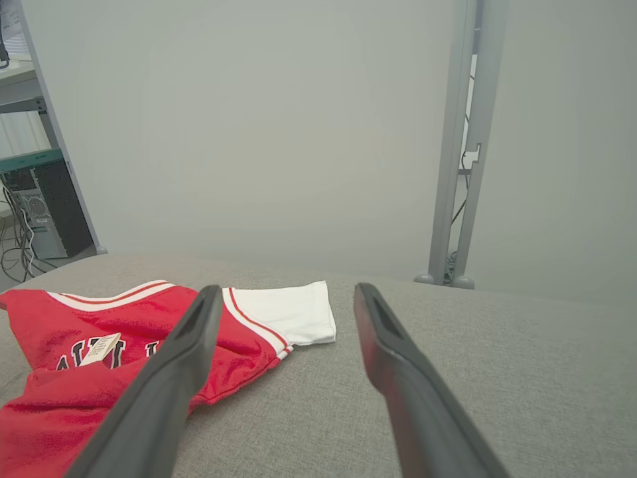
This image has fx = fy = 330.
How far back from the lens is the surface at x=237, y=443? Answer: About 20.8 cm.
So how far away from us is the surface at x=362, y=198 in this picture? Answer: About 69.2 cm.
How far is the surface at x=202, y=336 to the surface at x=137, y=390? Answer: About 2.0 cm.
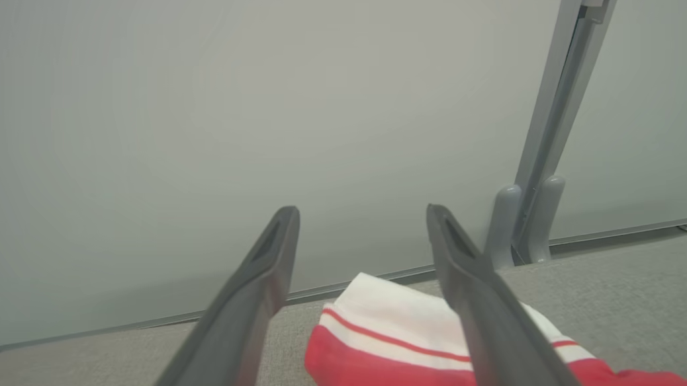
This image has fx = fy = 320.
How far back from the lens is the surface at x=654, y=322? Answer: About 17.7 cm.
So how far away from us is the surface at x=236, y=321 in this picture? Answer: About 6.9 cm.
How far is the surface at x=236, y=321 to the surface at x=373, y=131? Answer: About 29.8 cm.
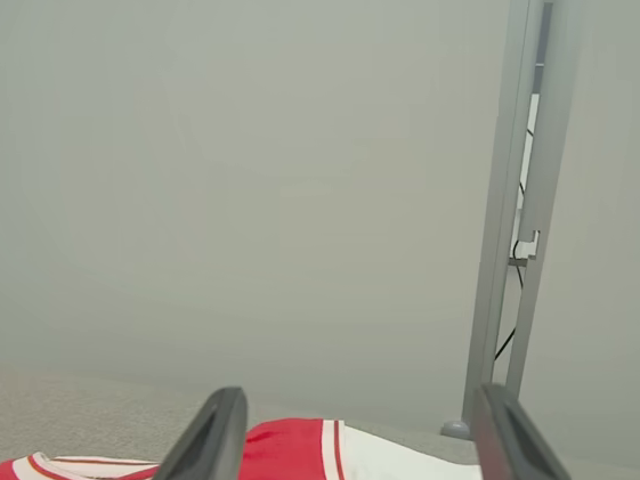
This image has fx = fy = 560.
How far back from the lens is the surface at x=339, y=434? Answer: About 38.8 cm.
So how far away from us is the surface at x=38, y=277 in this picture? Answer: About 86.5 cm.
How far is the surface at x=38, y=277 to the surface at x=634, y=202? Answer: About 80.9 cm.
